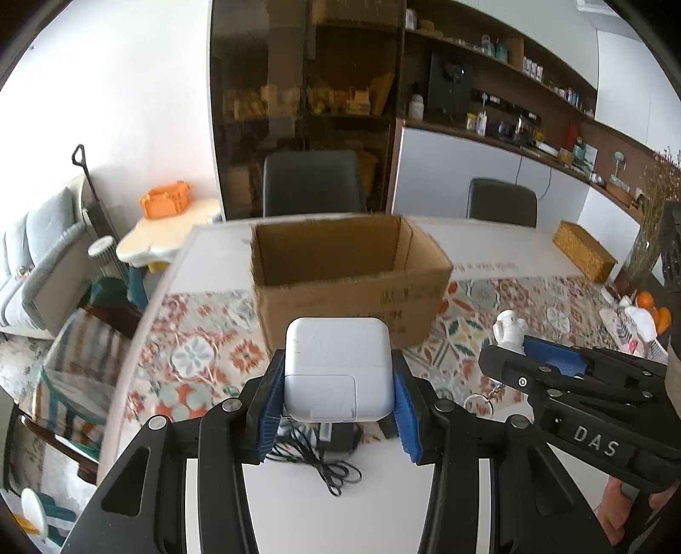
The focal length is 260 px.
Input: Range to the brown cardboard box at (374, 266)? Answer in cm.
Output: Maybe 45.0 centimeters.
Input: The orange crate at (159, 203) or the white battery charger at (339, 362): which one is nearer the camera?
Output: It looks like the white battery charger is nearer.
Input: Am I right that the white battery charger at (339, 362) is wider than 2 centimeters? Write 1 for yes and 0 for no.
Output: 1
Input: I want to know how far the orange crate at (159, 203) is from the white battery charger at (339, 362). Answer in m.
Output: I get 1.595 meters.
